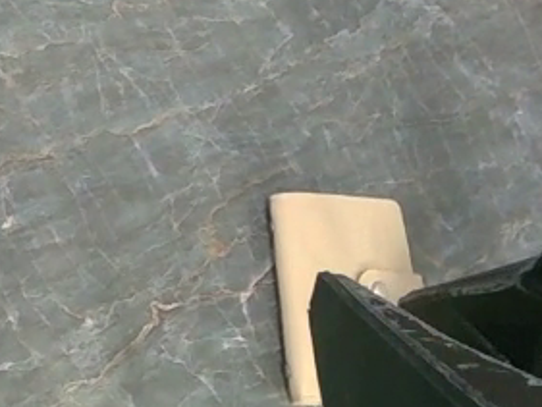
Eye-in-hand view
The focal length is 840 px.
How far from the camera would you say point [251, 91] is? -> It's about 46.1cm away.
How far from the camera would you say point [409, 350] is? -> It's about 11.2cm away.
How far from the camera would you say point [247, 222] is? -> It's about 43.3cm away.
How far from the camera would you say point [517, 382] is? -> It's about 10.4cm away.
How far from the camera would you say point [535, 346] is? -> It's about 36.0cm away.
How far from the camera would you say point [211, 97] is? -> It's about 44.6cm away.
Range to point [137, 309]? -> It's 39.0cm away.
